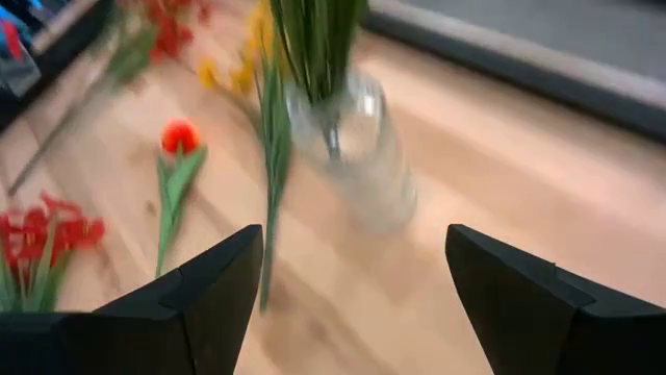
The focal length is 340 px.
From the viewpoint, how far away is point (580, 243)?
20.9cm

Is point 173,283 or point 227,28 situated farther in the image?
point 227,28

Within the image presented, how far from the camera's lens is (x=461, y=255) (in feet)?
0.322

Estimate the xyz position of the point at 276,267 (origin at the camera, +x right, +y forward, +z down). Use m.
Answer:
(-0.044, 0.272, 0.066)

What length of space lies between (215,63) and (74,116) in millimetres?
236

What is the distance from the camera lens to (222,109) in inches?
14.55

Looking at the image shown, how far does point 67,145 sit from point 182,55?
7.78 inches

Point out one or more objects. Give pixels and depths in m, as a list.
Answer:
- small vase [358,156]: 0.166 m

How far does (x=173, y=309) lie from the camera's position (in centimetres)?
5.7

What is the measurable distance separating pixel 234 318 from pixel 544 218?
0.217 metres

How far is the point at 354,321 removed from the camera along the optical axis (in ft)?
0.773

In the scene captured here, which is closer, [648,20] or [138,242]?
[648,20]

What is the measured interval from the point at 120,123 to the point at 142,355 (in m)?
0.461

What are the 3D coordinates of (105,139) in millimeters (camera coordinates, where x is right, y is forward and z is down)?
(-284, 422, -59)

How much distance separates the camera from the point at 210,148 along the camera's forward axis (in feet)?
1.153

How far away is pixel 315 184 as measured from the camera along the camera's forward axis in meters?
0.291

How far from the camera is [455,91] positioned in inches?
11.11

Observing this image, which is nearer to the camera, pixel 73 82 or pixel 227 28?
pixel 227 28
